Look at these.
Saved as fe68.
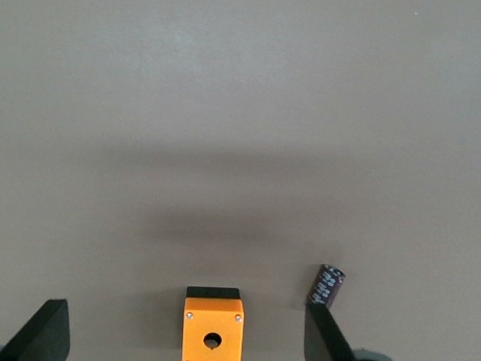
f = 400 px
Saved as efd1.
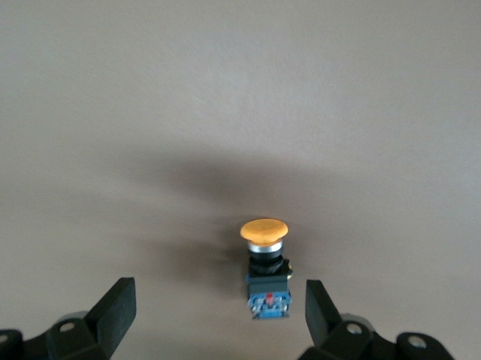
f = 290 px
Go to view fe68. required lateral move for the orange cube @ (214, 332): Right.
